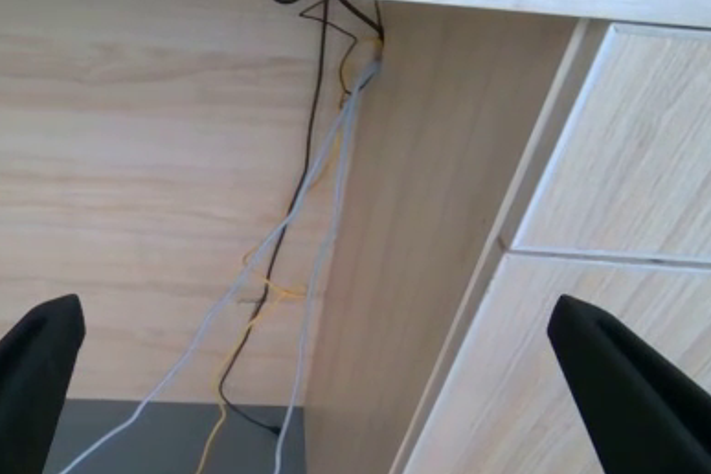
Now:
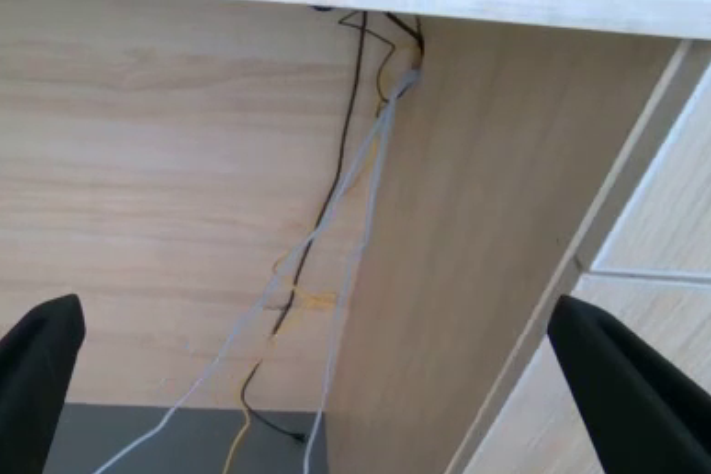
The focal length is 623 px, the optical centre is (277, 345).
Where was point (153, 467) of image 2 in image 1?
[131, 461]
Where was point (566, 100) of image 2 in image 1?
[496, 84]
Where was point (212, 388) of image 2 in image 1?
[187, 382]
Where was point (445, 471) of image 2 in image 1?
[398, 457]
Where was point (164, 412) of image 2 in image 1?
[136, 405]
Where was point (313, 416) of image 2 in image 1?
[285, 408]
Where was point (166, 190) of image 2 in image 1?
[137, 183]
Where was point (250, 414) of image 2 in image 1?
[227, 407]
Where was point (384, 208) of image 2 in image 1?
[352, 200]
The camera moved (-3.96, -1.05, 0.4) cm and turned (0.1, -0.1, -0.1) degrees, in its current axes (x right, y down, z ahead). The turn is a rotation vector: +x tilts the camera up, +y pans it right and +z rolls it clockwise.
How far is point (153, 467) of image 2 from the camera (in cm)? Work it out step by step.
Match in image 1: (131, 461)
Lens distortion: small
Without the rotation = (131, 461) rotated by (-0.1, 0.1, 0.1) degrees = (132, 462)
Disparity in x = 132 - 153 = -21 px
Pixels from centre = 132 - 277 = -145 px
Depth = (focal length * move right - pixels from centre * move ahead) / disparity = (623 * (-3.96) - (-145) * 0.4) / (-21) = (-2467.08 - (-58)) / (-21) = -2409.08 / (-21) = 114.7 cm
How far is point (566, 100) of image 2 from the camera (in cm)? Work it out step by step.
Match in image 1: (496, 84)
Lens distortion: small
Without the rotation = (496, 84) rotated by (-0.1, 0.1, 0.1) degrees = (498, 86)
Disparity in x = 498 - 566 = -68 px
Pixels from centre = 498 - 277 = 221 px
Depth = (focal length * move right - pixels from centre * move ahead) / disparity = (623 * (-3.96) - 221 * 0.4) / (-68) = (-2467.08 - 88.4) / (-68) = -2555.48 / (-68) = 37.6 cm
